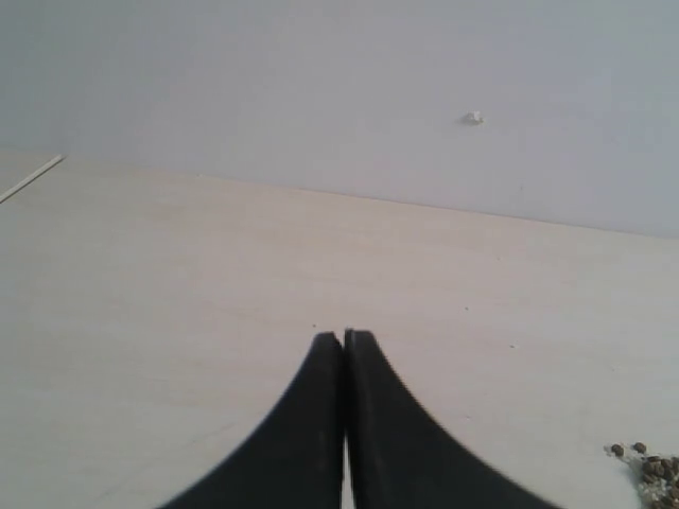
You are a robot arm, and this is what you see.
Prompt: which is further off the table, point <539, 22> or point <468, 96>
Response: Point <539, 22>

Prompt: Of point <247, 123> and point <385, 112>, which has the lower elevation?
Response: Point <247, 123>

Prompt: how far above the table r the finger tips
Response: 204 mm

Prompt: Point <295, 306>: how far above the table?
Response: 0 mm

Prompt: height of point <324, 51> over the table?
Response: 183 mm

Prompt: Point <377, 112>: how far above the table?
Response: 120 mm

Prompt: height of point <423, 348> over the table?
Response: 0 mm

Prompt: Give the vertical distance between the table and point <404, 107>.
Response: 131 mm

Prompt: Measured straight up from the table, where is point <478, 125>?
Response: 120 mm

